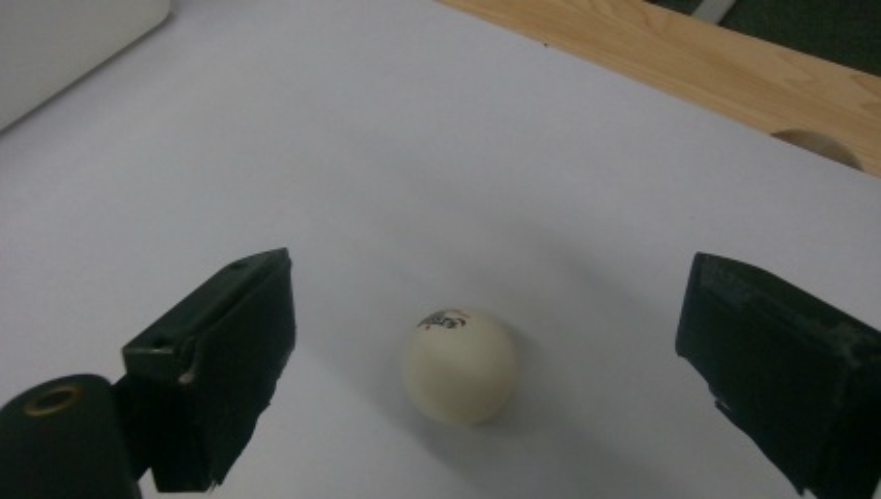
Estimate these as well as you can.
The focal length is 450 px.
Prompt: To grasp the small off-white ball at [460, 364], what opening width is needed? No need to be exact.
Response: Approx. 0.04 meters

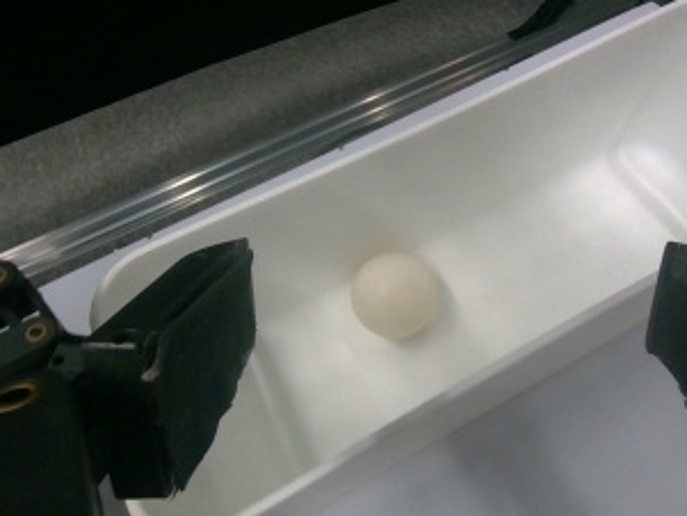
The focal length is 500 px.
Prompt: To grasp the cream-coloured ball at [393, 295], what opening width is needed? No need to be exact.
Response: Approx. 0.04 meters

